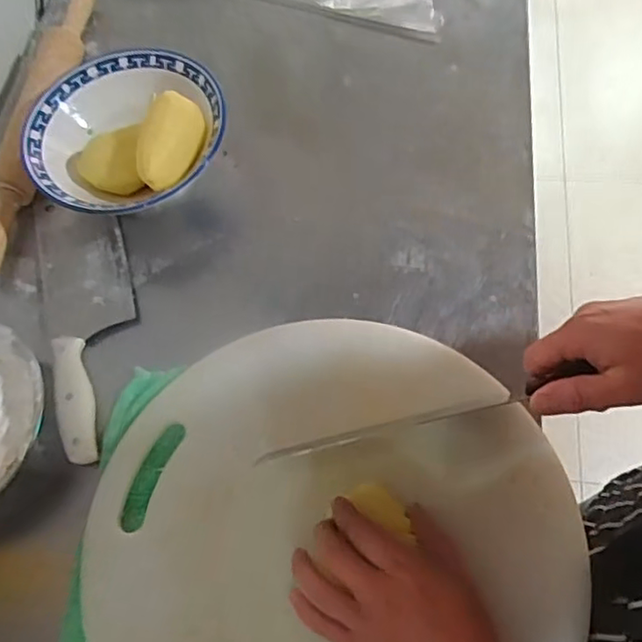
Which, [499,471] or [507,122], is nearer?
[499,471]

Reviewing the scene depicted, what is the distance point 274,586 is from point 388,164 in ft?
1.357

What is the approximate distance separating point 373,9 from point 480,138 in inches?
8.88

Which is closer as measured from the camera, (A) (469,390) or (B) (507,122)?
(A) (469,390)

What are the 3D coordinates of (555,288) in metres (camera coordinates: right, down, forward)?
(0.604, -0.082, 1.592)

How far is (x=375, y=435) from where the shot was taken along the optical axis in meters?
0.502

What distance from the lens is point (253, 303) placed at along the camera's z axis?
58.4 cm

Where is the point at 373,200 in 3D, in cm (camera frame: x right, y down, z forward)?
(5.2, -12.1, 61.8)

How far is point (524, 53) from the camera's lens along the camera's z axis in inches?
27.50

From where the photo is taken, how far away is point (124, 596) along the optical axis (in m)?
0.463

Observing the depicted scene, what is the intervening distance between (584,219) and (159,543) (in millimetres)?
1529

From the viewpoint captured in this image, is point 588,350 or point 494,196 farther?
point 494,196

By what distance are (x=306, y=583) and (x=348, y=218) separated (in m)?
0.338

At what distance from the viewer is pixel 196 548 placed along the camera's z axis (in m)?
0.489

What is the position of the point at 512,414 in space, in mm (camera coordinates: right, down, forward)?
(156, 76, 504)

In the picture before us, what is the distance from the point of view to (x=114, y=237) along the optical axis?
2.032 ft

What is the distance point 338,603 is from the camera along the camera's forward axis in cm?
41.4

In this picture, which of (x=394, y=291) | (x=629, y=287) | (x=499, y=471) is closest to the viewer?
(x=499, y=471)

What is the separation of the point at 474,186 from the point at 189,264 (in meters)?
0.295

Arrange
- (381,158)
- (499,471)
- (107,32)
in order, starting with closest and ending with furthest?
(499,471)
(381,158)
(107,32)

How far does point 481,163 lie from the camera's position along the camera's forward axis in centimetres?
63.0

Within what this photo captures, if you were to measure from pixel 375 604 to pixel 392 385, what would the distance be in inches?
6.97

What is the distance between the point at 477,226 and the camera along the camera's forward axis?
596mm
